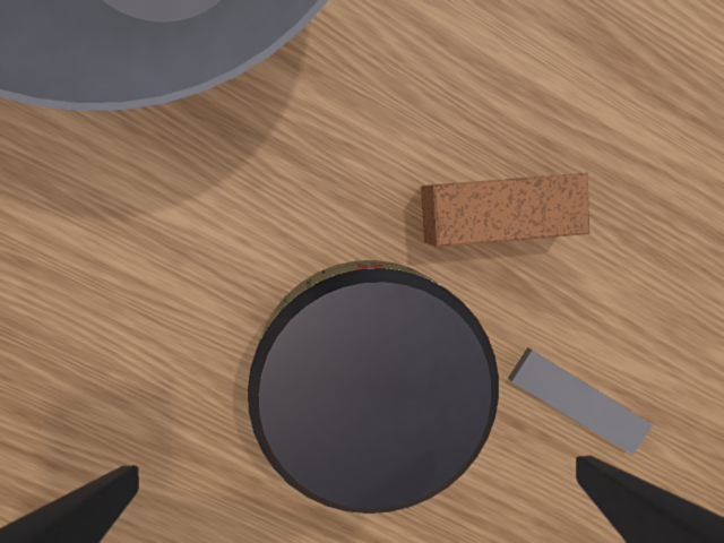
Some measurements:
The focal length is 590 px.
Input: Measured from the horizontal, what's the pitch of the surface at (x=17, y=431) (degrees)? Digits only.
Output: 0
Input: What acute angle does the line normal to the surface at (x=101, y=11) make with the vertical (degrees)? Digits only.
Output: 58
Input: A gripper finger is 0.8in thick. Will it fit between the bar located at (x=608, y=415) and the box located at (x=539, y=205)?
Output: yes
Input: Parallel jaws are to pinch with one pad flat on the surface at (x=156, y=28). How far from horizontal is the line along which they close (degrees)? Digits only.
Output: 32
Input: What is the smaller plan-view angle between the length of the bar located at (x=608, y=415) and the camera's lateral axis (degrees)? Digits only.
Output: 32
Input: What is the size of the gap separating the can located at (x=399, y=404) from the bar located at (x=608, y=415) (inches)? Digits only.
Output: 0.5
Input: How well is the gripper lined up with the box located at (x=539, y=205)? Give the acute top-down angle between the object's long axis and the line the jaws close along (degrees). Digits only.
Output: 4
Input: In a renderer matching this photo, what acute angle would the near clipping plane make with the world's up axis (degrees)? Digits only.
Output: 82
